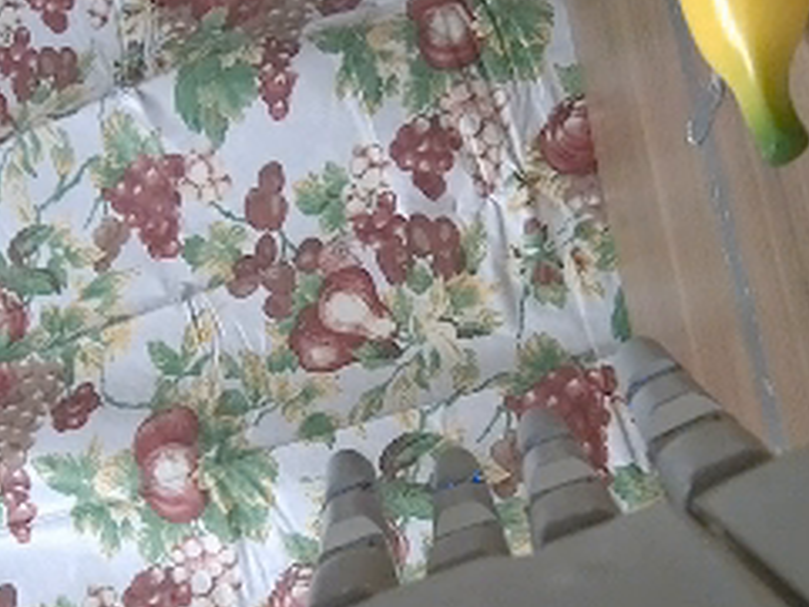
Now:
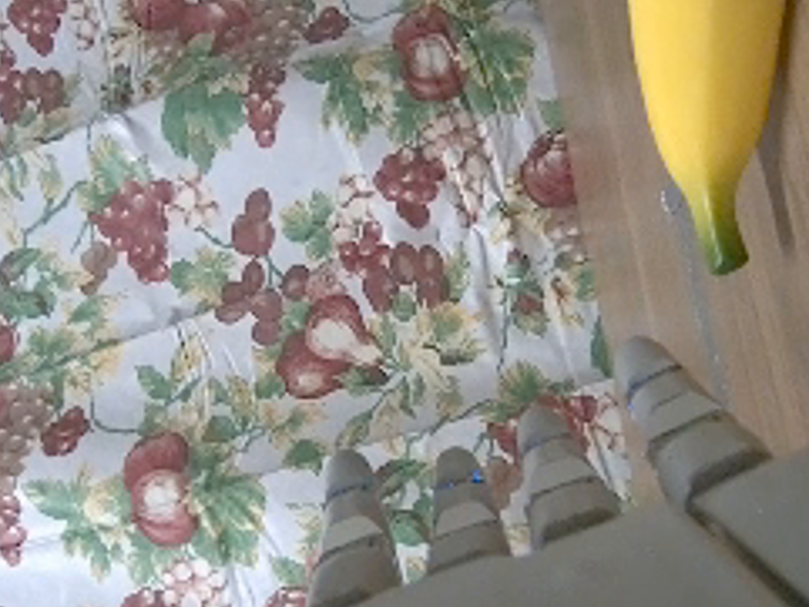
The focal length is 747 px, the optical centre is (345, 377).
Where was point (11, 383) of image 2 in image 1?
[23, 360]
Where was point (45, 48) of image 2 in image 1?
[59, 26]
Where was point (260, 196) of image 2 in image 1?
[273, 168]
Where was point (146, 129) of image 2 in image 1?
[158, 103]
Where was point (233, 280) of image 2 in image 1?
[246, 253]
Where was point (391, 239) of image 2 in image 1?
[405, 210]
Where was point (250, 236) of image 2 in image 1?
[263, 209]
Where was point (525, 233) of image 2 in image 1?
[543, 202]
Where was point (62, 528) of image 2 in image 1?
[71, 504]
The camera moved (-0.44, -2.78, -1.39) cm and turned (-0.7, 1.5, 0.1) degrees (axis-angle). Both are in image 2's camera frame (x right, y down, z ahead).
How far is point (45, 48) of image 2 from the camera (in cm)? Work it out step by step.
Same point in image 1: (59, 26)
Lens distortion: small, but non-square pixels can throw off triangulation
Depth by eye ≈ 75.1 cm
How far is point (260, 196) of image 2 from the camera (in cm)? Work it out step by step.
Same point in image 1: (273, 168)
Lens distortion: small, but non-square pixels can throw off triangulation
Depth by eye ≈ 67.2 cm
